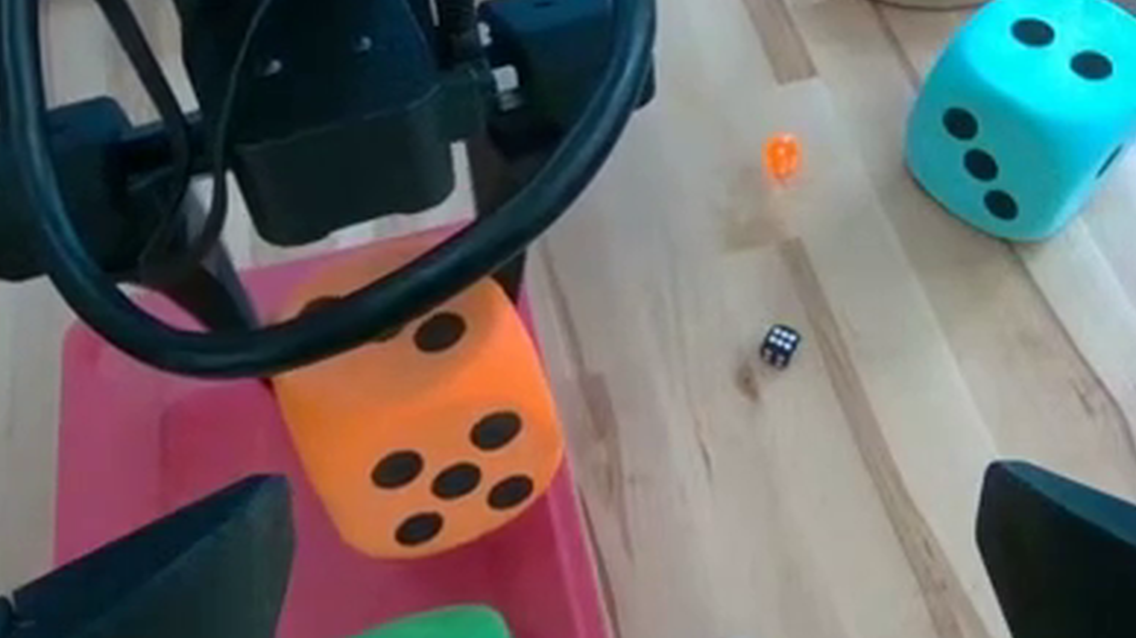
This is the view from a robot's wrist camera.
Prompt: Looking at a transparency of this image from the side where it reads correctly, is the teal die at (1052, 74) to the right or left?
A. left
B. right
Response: B. right

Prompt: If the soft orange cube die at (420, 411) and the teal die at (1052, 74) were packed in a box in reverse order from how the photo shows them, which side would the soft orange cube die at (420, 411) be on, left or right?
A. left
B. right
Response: B. right

